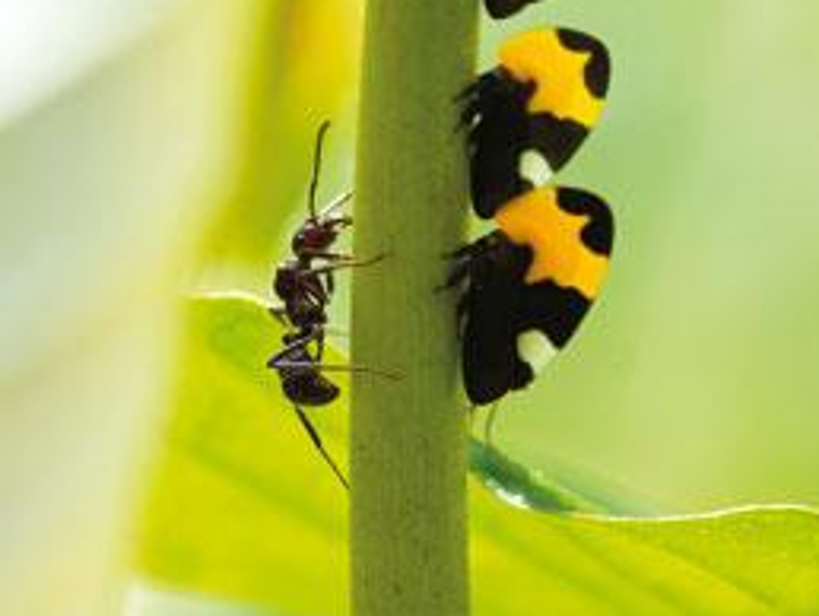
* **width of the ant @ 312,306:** 0.2 in
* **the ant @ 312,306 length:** 0.6 in
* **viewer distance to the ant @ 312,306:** 7.4 in
